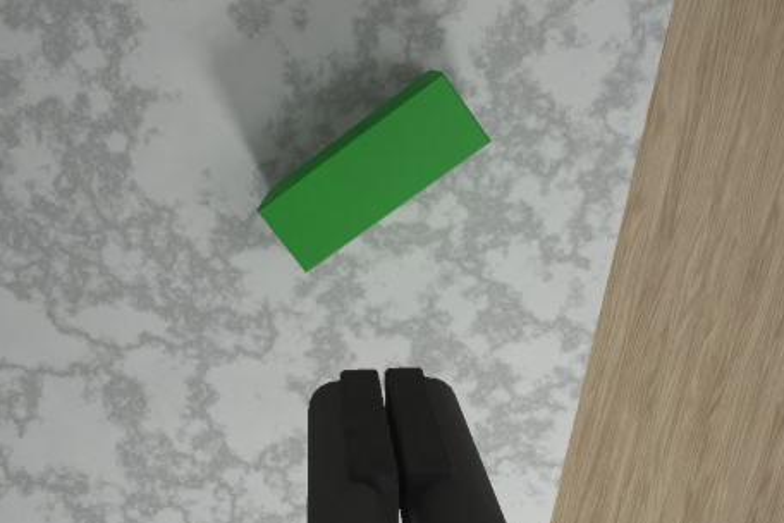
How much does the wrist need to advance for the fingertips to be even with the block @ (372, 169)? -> 0.280 m or so.
